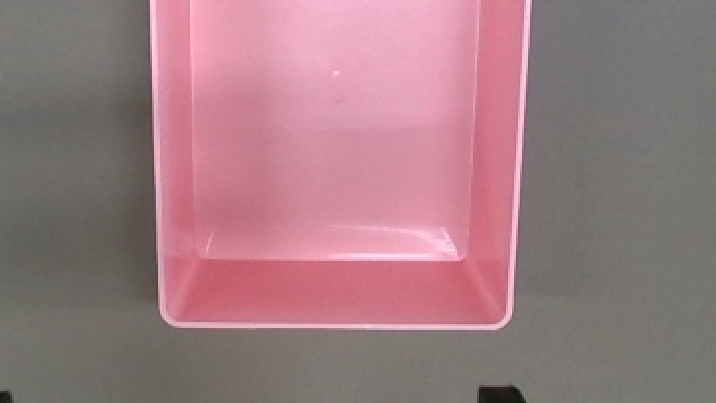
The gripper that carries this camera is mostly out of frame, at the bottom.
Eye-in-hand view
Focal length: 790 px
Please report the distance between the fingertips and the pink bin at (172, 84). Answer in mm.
405 mm.
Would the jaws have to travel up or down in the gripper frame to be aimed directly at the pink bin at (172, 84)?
Up.
